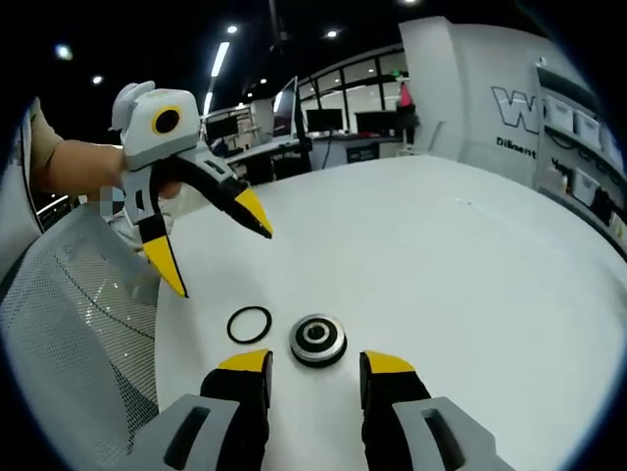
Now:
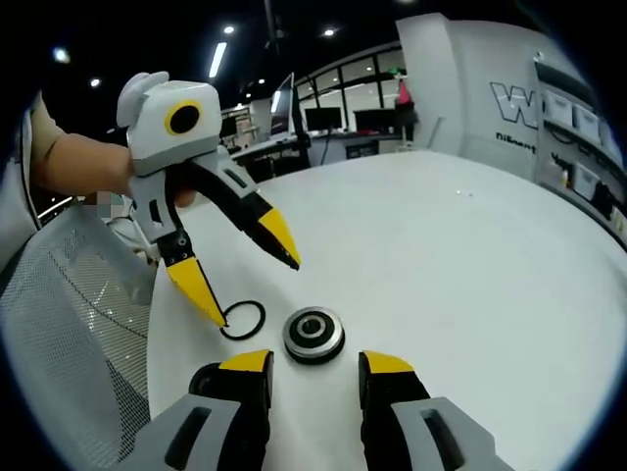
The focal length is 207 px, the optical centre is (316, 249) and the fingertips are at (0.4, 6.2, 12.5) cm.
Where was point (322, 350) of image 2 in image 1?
[325, 355]
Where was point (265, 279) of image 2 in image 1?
[268, 281]
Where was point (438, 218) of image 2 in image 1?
[437, 226]
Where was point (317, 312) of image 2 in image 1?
[321, 319]
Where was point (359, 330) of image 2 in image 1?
[359, 335]
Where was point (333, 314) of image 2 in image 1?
[336, 321]
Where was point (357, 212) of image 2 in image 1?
[357, 218]
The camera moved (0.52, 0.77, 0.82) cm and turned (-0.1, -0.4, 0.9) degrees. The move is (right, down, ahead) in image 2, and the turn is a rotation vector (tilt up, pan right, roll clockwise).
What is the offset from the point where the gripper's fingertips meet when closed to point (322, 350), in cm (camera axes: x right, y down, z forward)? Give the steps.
Same point in image 1: (325, 355)
Lens distortion: small
Corrected for the turn = (325, 355) rotated by (0.1, 0.4, -0.9) degrees = (328, 354)
Parallax in x = 328 - 322 = 6 px, too small to triangulate
Estimated depth ≈ 12.0 cm
Right of the camera ≈ 0.4 cm
Down from the camera ≈ 6.4 cm
Offset = (right, down, depth) - fingertips = (0.4, 6.4, 12.0) - (0.4, 6.2, 12.5) = (0.0, 0.2, -0.5) cm
Between the fingers? yes
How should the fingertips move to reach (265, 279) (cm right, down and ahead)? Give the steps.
Same point in image 1: (268, 281)
Lens distortion: small
Corrected for the turn = (268, 281) rotated by (0.1, 0.4, -0.9) degrees = (270, 281)
Parallax in x = 270 - 265 = 5 px, too small to triangulate
Estimated depth ≈ 21.2 cm
Right of the camera ≈ -5.4 cm
Down from the camera ≈ 3.2 cm
Offset = (right, down, depth) - fingertips = (-5.4, 3.2, 21.2) - (0.4, 6.2, 12.5) = (-5.8, -3.0, 8.7) cm
Between the fingers? no
